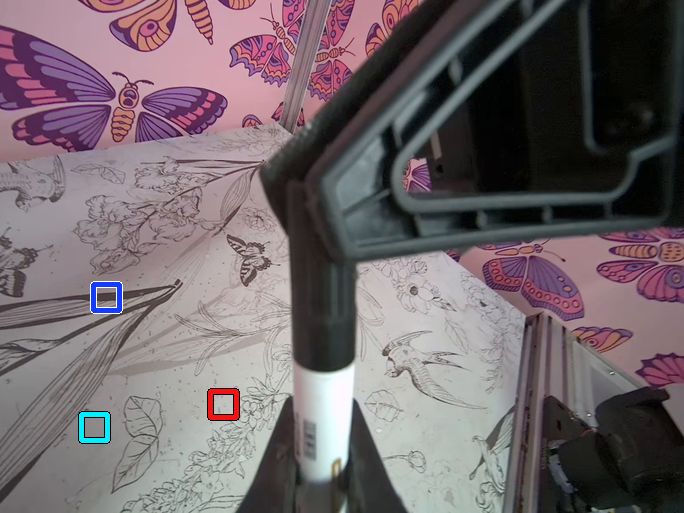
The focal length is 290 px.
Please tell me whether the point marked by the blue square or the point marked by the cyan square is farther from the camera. That's the point marked by the blue square.
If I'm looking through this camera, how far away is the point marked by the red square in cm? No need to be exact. I'd estimate 28 centimetres.
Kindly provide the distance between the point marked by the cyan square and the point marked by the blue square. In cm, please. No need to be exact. About 12 centimetres apart.
